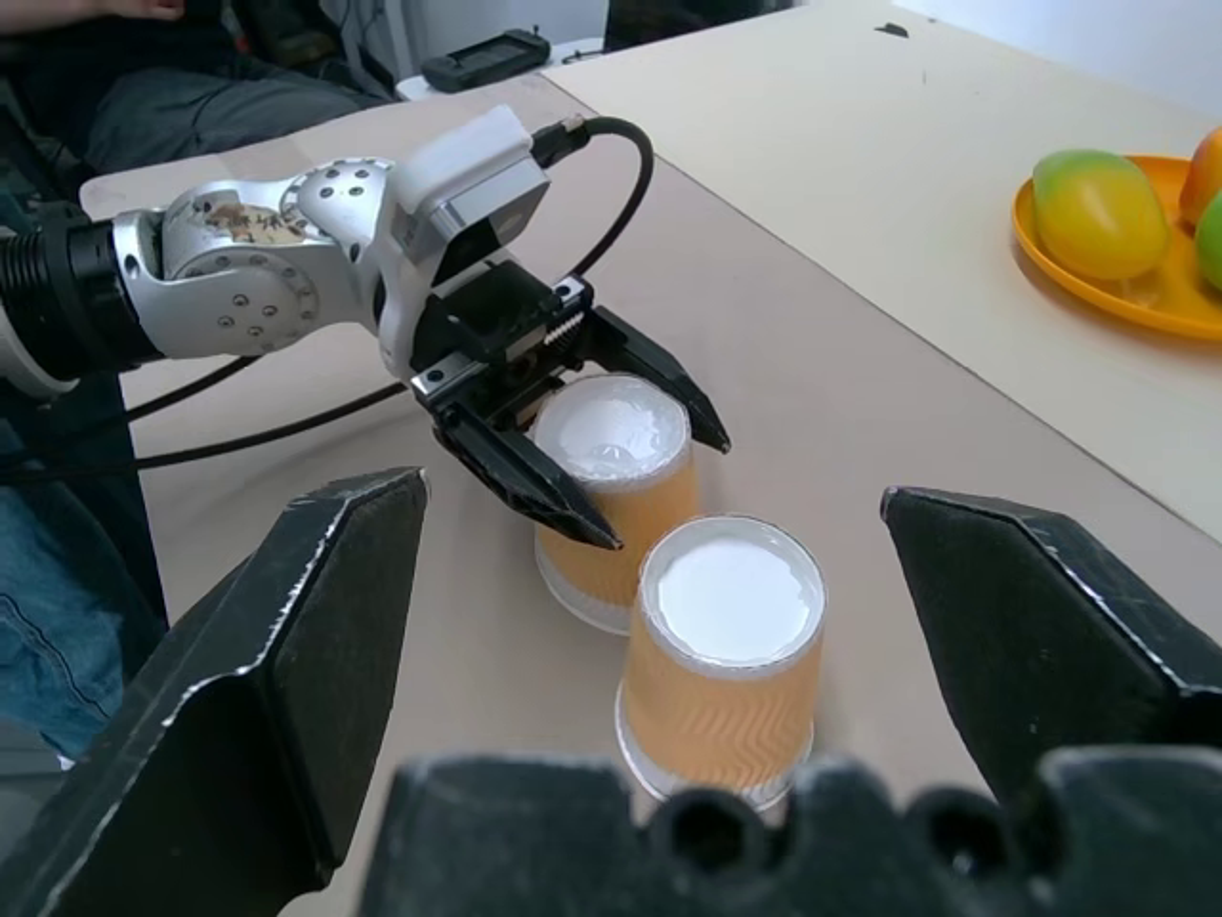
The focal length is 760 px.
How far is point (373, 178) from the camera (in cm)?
29.7
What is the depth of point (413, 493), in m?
0.095
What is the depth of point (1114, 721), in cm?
6.3
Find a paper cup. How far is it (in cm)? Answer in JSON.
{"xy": [715, 702], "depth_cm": 21.1}
